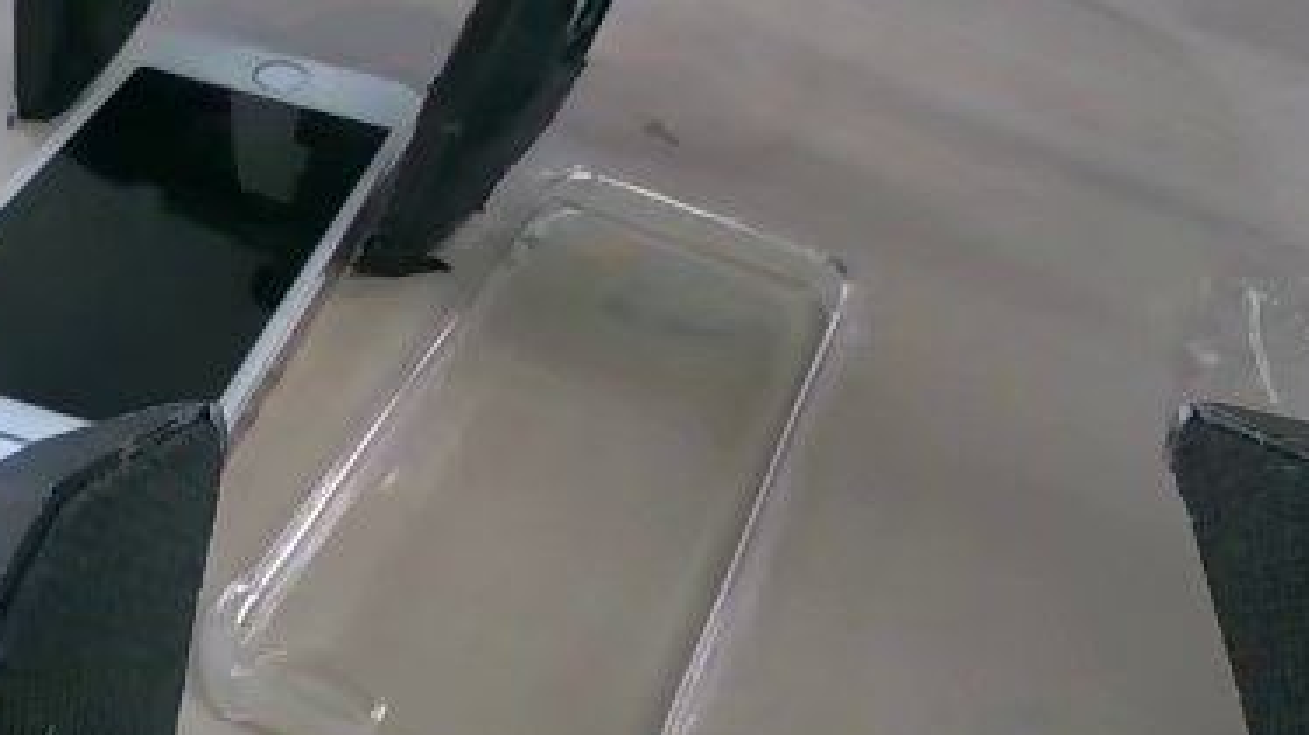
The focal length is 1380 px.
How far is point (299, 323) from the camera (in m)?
0.201
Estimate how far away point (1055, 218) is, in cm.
25.4
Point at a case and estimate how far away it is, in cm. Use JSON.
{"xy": [484, 624], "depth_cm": 16.4}
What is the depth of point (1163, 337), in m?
0.231
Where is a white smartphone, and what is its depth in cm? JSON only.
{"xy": [127, 232], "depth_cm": 20.7}
